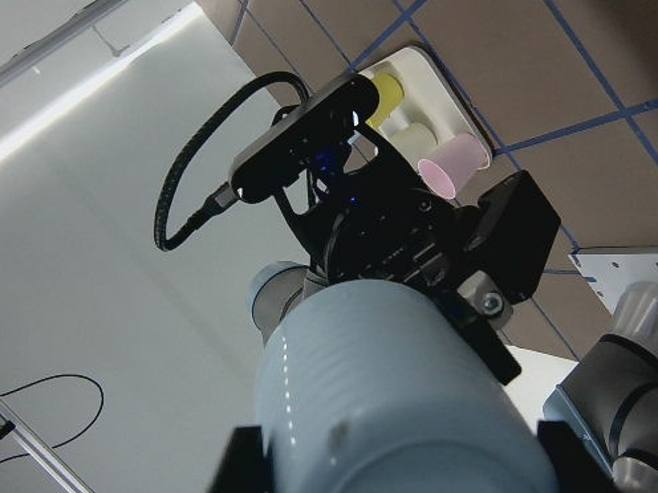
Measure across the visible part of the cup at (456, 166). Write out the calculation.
True size ≈ 6.7 cm
Edges: (437, 147), (469, 179)
Size in the image = √((469 − 437)² + (179 − 147)²) = 45 px
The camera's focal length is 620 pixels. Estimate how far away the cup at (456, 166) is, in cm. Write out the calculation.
Distance from the camera = focal length × true size / size in the image = 620 × 6.7 / 45 = 92.3 cm
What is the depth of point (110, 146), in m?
2.229
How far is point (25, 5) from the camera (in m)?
2.201
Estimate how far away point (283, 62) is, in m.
1.294
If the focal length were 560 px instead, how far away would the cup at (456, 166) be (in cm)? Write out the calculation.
Distance from the camera = focal length × true size / size in the image = 560 × 6.7 / 45 = 83.4 cm
